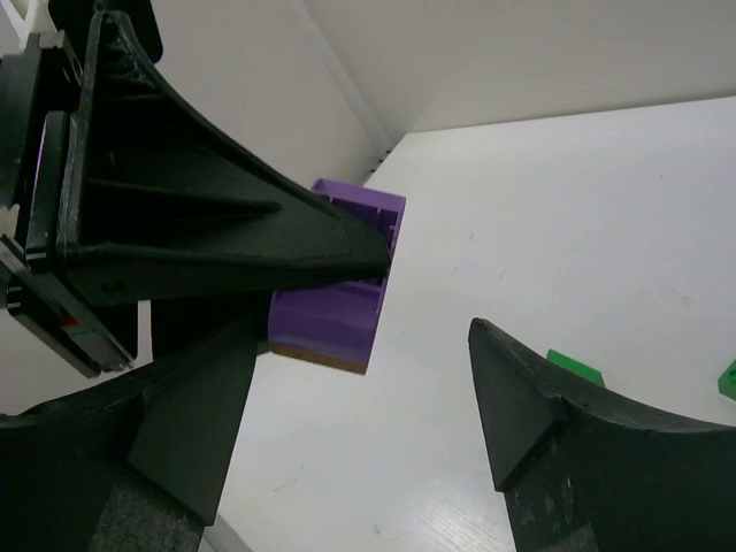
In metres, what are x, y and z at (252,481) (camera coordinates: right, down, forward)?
(-0.140, 0.232, 0.498)

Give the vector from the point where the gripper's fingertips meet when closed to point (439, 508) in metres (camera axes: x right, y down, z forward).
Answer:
(0.058, 0.179, 0.227)

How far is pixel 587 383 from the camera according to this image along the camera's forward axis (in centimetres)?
9.3

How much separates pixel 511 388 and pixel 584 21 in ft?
2.026

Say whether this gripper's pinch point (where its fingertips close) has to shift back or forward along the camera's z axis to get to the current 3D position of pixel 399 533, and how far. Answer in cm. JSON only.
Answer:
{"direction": "forward", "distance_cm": 23.0}

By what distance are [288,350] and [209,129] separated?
0.235 ft

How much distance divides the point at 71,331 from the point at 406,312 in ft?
1.497

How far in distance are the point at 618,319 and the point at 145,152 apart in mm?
412

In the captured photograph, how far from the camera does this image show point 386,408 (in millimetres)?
475

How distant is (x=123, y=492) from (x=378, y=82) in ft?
2.824

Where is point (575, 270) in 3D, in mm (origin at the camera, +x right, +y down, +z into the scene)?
(209, -2, 476)

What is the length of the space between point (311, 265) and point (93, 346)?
6.9 centimetres

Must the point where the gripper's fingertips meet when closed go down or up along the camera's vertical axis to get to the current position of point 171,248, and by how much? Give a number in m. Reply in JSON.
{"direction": "up", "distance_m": 0.025}

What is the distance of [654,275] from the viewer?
42.7cm

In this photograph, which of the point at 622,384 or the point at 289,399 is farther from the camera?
the point at 289,399

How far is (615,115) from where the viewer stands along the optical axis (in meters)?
0.622

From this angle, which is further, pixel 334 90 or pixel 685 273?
pixel 334 90

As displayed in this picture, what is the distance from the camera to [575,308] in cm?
44.4

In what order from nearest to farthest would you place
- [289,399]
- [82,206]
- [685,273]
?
[82,206]
[685,273]
[289,399]

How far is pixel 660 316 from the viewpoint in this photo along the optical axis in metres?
0.396

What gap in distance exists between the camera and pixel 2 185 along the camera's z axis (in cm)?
10.8

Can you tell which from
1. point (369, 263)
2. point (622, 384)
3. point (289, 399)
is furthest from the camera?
point (289, 399)

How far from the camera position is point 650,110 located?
59.2cm

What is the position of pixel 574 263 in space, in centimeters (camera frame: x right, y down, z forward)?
(21.1, -1.0, 48.3)

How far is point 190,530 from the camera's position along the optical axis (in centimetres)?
10.0

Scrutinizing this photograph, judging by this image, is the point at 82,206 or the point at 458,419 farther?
the point at 458,419

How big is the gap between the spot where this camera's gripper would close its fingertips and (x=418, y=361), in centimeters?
36.1
